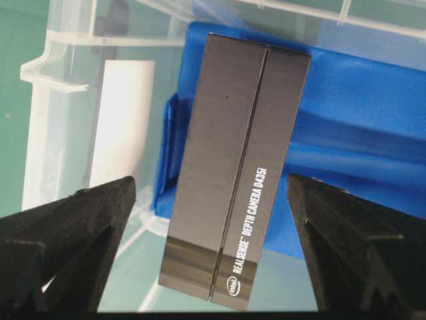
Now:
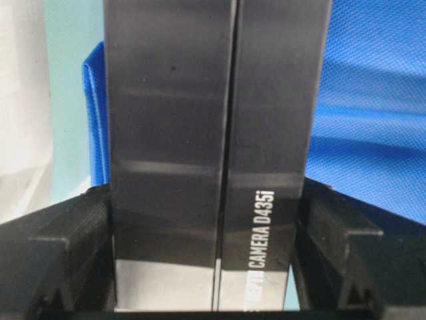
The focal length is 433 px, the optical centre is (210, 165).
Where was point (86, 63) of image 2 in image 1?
[168, 103]
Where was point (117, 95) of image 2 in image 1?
[201, 114]
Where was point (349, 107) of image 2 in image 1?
[321, 143]
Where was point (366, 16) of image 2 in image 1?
[331, 90]
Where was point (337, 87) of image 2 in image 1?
[314, 131]
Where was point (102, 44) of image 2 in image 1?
[176, 94]
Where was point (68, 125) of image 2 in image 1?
[151, 139]
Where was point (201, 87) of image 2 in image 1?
[242, 113]
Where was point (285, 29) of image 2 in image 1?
[283, 88]
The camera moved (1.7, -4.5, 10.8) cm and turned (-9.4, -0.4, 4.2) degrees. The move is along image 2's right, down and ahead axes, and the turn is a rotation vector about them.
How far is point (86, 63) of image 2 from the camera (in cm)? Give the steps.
Match in image 1: (168, 103)
Lens distortion: small
Without the rotation = (168, 103) rotated by (9.4, 0.4, -4.2) degrees = (162, 32)
Disparity in x = 162 - 86 = 76 px
Pixels from centre = 162 - 210 = -48 px
Depth = (focal length * move right - pixels from centre * move ahead) / disparity = (433 * 1.7 - (-48) * 10.8) / 76 = (736.1 - (-518.4)) / 76 = 1254.5 / 76 = 16.5 cm
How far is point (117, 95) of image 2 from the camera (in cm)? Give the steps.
Match in image 1: (201, 114)
Lens distortion: small
Without the rotation = (201, 114) rotated by (9.4, 0.4, -4.2) degrees = (197, 41)
Disparity in x = 197 - 117 = 80 px
Pixels from centre = 197 - 210 = -13 px
Depth = (focal length * move right - pixels from centre * move ahead) / disparity = (433 * 1.7 - (-13) * 10.8) / 80 = (736.1 - (-140.4)) / 80 = 876.5 / 80 = 11.0 cm
